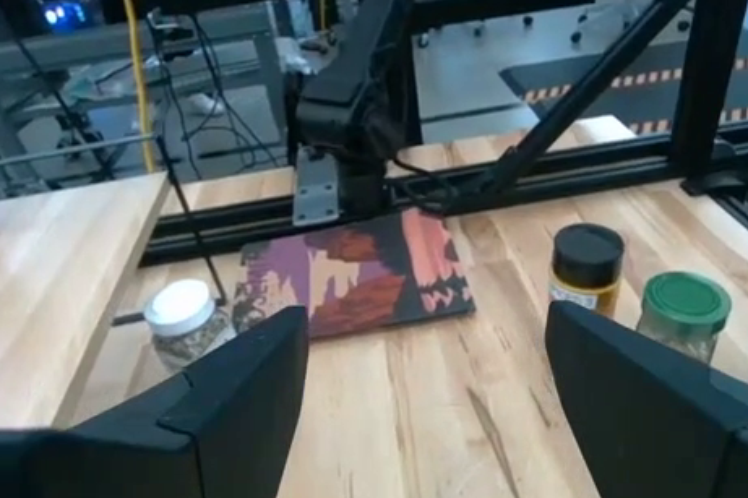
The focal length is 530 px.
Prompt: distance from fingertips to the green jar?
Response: 24.5 centimeters

